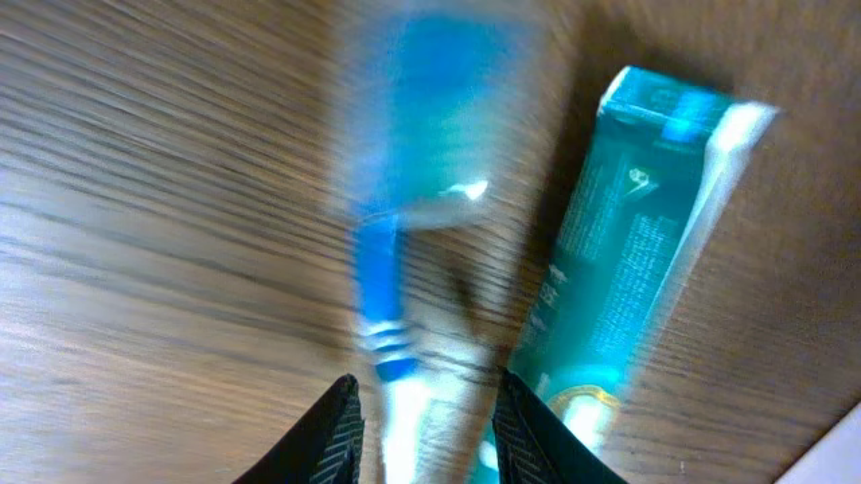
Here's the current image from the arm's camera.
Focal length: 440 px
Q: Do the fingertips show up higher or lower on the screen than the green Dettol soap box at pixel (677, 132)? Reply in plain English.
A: The fingertips are lower in the image.
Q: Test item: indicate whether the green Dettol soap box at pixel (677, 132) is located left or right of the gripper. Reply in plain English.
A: The green Dettol soap box at pixel (677, 132) is positioned to the gripper's right.
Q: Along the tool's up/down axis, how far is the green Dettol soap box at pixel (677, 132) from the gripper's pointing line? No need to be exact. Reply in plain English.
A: Measured in the wrist cam image, the green Dettol soap box at pixel (677, 132)'s vertical distance from the end effector's aim line is 0.06 metres up.
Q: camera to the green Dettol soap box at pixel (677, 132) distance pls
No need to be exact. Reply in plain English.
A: The estimated depth of the green Dettol soap box at pixel (677, 132) from the camera is 0.08 metres.
